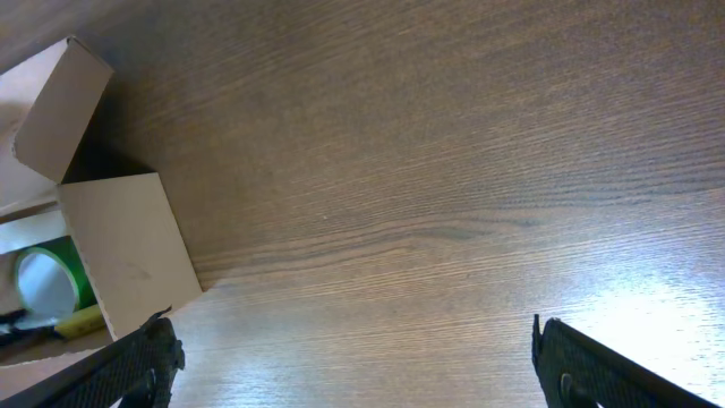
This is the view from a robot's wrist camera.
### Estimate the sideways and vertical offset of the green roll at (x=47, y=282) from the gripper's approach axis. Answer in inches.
left: 12.6, down: 6.2

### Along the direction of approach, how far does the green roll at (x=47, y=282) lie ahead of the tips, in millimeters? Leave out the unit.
228

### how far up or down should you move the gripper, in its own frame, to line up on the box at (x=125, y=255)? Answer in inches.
down: 3.9

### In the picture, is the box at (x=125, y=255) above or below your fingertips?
above

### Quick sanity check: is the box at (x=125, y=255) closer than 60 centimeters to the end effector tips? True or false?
true

